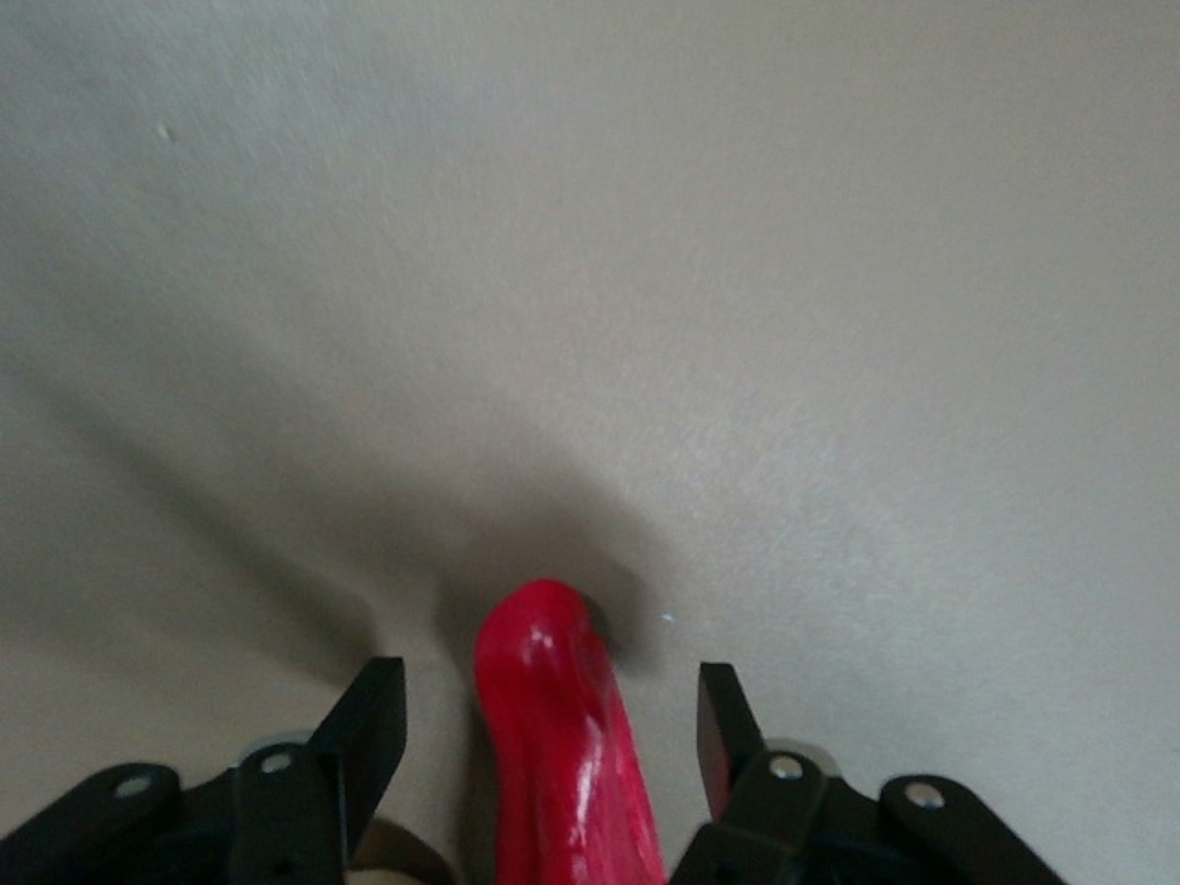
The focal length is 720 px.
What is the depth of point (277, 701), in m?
0.160
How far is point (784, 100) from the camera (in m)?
0.153
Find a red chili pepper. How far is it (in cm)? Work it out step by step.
Position in the image: (576, 825)
Edges: (493, 743), (629, 729)
Size in the image = sqrt((629 - 493)^2 + (743 - 729)^2) = 137 px
Actual size ≈ 2.9 cm
Distance from the camera = focal length * actual size / size in the image = 720 * 2.9 / 137 = 15.2 cm
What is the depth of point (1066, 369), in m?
0.174
